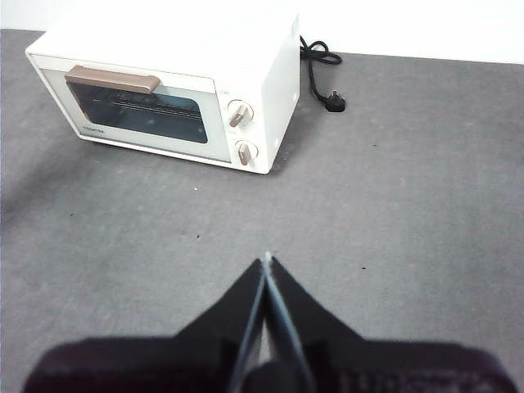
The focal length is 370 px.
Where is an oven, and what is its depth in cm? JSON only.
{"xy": [168, 91], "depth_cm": 51.3}
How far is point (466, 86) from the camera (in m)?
0.74
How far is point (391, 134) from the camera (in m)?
0.67
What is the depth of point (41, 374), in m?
0.05
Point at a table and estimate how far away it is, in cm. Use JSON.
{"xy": [393, 213], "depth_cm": 56.7}
